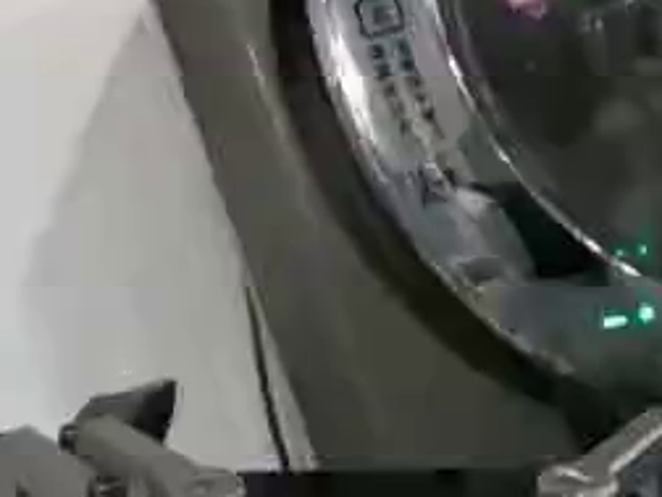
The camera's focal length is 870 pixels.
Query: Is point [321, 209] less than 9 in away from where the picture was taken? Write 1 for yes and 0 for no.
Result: 0
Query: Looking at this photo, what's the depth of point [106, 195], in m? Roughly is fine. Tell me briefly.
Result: The z-distance from the camera to point [106, 195] is 1.26 m.
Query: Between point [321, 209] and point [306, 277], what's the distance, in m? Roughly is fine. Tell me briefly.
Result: Going straight from point [321, 209] to point [306, 277] covers 0.04 m.
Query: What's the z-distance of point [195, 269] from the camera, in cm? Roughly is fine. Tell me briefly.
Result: Measured from the camera, point [195, 269] is 126 cm away.
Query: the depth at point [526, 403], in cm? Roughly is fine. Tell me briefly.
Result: From the lens, point [526, 403] is about 47 cm away.
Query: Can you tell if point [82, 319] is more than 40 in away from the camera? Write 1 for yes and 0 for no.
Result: 1
